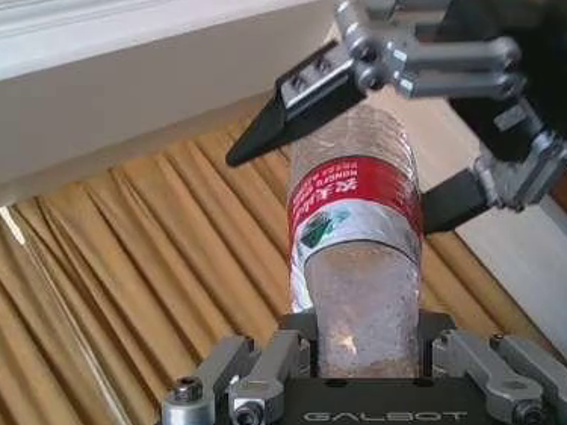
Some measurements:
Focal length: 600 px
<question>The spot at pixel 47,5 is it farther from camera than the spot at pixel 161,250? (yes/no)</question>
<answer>no</answer>
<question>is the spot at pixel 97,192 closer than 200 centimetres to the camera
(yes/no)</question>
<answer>no</answer>
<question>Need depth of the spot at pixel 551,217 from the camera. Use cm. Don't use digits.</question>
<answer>two hundred two centimetres</answer>
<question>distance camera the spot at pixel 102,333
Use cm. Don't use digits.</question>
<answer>two hundred twenty-five centimetres</answer>
